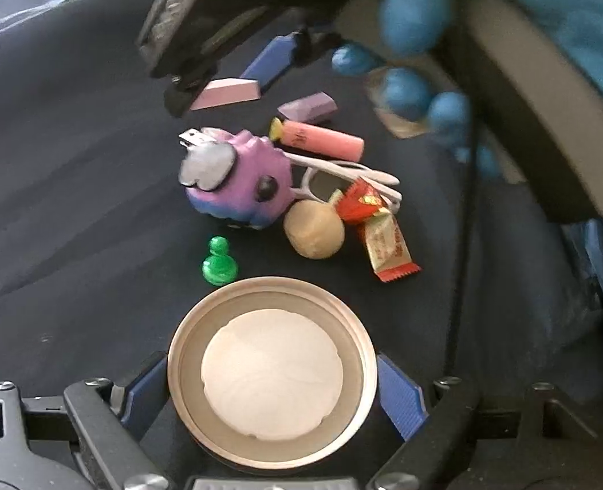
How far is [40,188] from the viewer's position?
225mm

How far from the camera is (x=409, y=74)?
0.135 m

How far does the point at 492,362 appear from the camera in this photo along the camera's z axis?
0.194 metres

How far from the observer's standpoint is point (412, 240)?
23.4 centimetres

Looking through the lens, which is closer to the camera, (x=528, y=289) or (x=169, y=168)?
(x=528, y=289)

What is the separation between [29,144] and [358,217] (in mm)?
223

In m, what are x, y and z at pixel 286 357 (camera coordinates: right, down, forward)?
(-0.005, 0.040, 0.150)

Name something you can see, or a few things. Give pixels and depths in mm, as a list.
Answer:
- dark cloth [20, 173]: 230 mm
- round tin [272, 379]: 143 mm

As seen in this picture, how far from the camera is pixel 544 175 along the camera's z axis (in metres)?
0.120

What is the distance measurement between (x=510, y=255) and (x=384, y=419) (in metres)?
0.133

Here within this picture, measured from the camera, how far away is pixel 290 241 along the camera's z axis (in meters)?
0.211

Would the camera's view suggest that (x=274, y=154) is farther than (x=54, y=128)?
No

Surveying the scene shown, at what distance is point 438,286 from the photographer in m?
0.217

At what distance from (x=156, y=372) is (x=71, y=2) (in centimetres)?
32.7

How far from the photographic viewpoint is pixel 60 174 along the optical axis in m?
0.234

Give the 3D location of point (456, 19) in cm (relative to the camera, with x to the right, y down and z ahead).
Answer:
(4.4, -6.3, 10.4)

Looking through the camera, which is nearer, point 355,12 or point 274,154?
point 355,12

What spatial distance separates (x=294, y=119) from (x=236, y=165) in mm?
103
